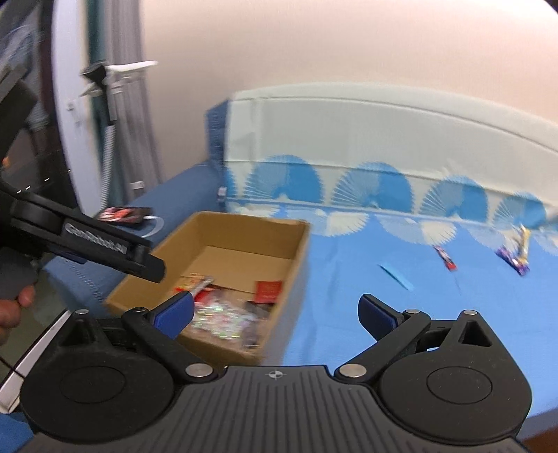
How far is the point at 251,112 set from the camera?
80.2cm

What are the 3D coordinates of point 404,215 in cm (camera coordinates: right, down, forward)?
(41.1, -5.8, 78.1)

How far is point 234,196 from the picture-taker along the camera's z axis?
0.898m

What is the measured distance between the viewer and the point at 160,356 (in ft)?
0.202

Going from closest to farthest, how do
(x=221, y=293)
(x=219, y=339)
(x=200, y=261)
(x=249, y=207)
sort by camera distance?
(x=219, y=339)
(x=221, y=293)
(x=200, y=261)
(x=249, y=207)

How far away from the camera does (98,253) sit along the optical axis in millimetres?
128

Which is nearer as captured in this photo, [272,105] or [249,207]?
[272,105]

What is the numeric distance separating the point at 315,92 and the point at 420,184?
44.4cm

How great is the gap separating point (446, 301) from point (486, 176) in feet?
1.650

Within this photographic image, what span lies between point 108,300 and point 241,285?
275 millimetres

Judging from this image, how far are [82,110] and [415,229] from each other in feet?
4.746

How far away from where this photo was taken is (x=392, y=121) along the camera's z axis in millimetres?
697

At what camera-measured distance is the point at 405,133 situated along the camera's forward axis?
697mm

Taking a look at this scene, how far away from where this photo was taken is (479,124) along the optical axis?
1.979ft

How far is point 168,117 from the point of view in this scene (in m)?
1.067

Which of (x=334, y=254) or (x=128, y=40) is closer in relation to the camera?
(x=334, y=254)

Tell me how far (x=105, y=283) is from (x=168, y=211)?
26.8 centimetres

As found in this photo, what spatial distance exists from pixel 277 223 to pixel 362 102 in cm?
48.0

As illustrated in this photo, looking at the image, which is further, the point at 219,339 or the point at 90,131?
the point at 90,131

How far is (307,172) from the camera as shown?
2.701 feet

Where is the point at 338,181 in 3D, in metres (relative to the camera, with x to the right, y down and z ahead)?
(0.194, -0.165, 0.807)

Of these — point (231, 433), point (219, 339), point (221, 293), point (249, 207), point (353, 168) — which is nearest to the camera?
point (231, 433)

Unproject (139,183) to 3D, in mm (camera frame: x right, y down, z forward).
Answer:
(-562, -201, 945)
